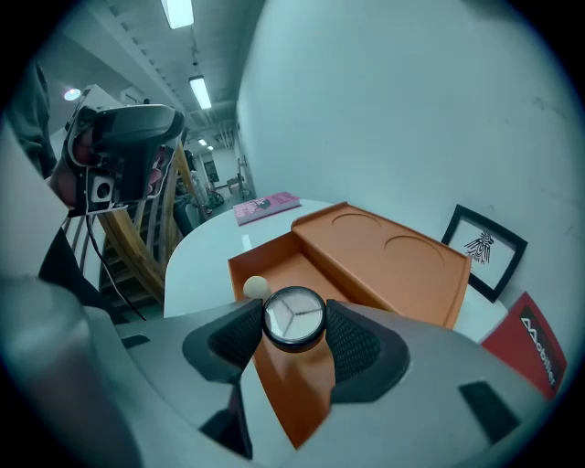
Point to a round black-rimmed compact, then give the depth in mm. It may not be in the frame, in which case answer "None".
(293, 319), 88 millimeters
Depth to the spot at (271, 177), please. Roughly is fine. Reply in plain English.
1327 millimeters.
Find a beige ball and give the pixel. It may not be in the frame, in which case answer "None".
(256, 287)
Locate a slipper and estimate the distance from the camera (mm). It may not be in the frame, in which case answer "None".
None
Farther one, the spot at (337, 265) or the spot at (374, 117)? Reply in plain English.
The spot at (374, 117), by depth.
